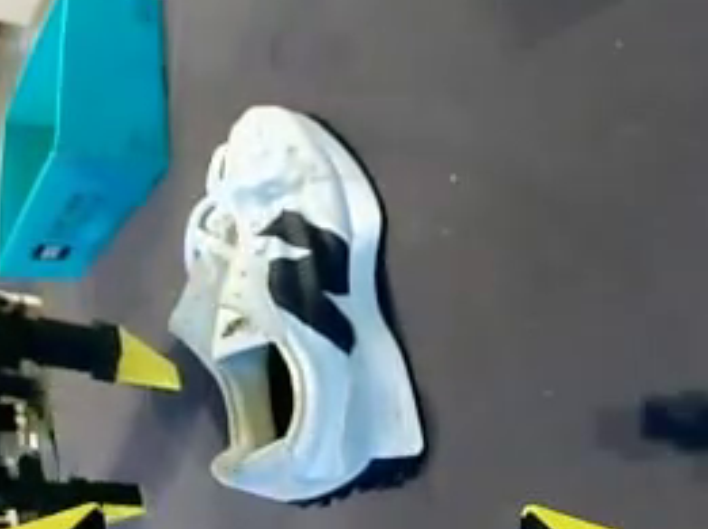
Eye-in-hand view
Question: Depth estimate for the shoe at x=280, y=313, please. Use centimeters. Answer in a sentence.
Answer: Its depth is about 32.3 cm.

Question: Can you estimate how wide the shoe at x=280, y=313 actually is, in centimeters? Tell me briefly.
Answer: About 13.8 cm, judging by the image.

